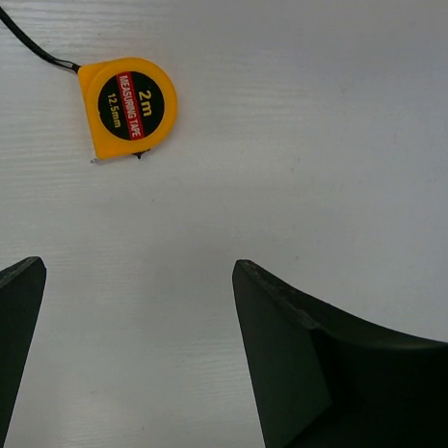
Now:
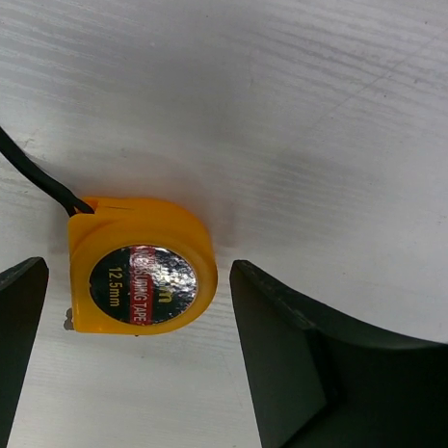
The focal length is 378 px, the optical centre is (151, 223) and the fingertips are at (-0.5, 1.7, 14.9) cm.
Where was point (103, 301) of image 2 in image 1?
[110, 124]
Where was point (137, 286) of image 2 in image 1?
[127, 106]
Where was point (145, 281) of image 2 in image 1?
[132, 101]
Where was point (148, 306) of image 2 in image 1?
[139, 122]
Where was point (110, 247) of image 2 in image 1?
[105, 79]
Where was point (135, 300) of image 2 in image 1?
[129, 118]
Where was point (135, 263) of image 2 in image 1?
[122, 87]
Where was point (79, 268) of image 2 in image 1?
[90, 103]
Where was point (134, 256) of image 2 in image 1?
[120, 81]
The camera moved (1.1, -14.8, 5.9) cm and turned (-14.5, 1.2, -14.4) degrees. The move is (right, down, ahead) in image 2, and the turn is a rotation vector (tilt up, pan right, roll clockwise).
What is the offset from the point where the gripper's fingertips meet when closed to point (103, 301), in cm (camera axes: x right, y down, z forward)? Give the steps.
Match in image 1: (110, 124)
Lens distortion: small
Without the rotation = (110, 124) rotated by (14.5, -1.2, 14.4) degrees = (139, 3)
Shift in y = 3 - 301 = -298 px
Pixels from centre = 3 - 223 = -220 px
Depth = (focal length * move down - pixels from centre * move ahead) / shift = (378 * (-14.8) - (-220) * 5.9) / (-298) = (-5594.4 - (-1298)) / (-298) = -4296.4 / (-298) = 14.4 cm
Right of the camera = (x - centre x) * depth / focal length = (103 - 151) * 14.4 / 378 = -1.8 cm
Down from the camera = (y - centre y) * depth / focal length = (301 - 223) * 14.4 / 378 = 3.0 cm
Offset = (right, down, depth) - fingertips = (-1.8, 3.0, 14.4) - (-0.5, 1.7, 14.9) = (-1.3, 1.3, -0.5) cm
Between the fingers? yes
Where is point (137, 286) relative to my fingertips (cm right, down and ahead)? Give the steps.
Match in image 1: (127, 106)
Lens distortion: small
Without the rotation = (127, 106) rotated by (14.5, -1.2, 14.4) degrees = (162, -13)
Shift in y = -13 - 286 = -299 px
Pixels from centre = -13 - 223 = -236 px
Depth = (focal length * move down - pixels from centre * move ahead) / shift = (378 * (-14.8) - (-236) * 5.9) / (-299) = (-5594.4 - (-1392.4)) / (-299) = -4202 / (-299) = 14.1 cm
Right of the camera = (x - centre x) * depth / focal length = (137 - 151) * 14.1 / 378 = -0.5 cm
Down from the camera = (y - centre y) * depth / focal length = (286 - 223) * 14.1 / 378 = 2.4 cm
Offset = (right, down, depth) - fingertips = (-0.5, 2.4, 14.1) - (-0.5, 1.7, 14.9) = (0.0, 0.7, -0.8) cm
Between the fingers? yes
